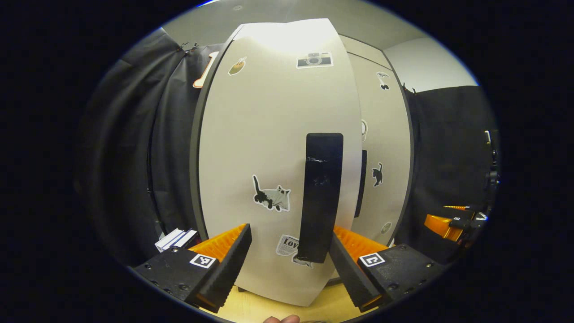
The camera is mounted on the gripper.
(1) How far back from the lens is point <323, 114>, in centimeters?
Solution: 12.8 centimeters, roughly.
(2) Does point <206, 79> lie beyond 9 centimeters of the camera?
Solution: yes
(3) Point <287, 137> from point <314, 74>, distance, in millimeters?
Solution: I'd say 90 millimeters.
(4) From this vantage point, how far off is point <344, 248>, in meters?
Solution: It's roughly 0.085 meters from the lens.
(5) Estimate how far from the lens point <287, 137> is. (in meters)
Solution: I'd estimate 0.142 meters.
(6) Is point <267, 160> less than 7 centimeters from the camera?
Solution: no
